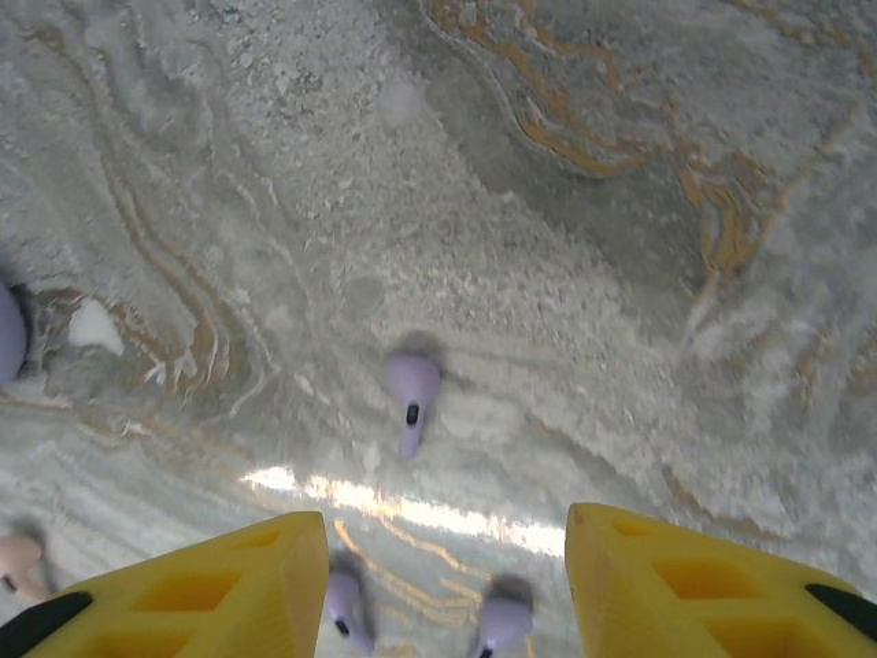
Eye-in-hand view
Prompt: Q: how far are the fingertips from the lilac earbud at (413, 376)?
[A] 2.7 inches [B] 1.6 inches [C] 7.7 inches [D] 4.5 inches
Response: A

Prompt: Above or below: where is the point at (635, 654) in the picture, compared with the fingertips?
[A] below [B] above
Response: A

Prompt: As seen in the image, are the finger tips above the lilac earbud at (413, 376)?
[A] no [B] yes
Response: A

